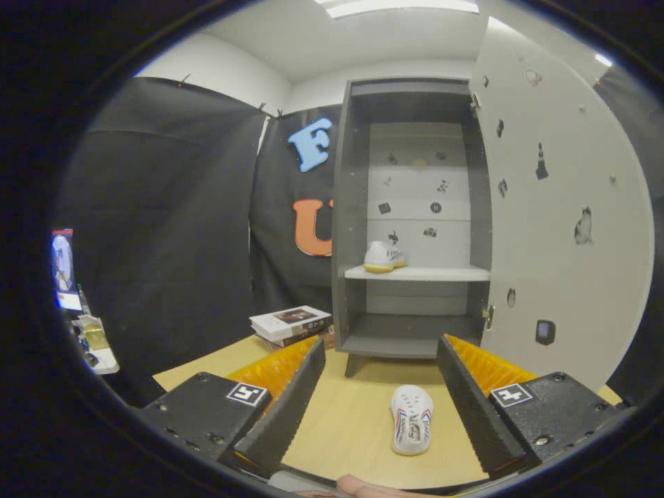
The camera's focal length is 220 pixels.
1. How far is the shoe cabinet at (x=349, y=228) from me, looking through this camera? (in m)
0.566
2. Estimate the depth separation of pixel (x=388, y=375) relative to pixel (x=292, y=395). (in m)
0.431
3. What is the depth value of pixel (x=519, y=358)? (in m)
0.209
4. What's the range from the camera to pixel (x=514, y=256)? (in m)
0.285
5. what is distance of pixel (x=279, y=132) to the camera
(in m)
1.163
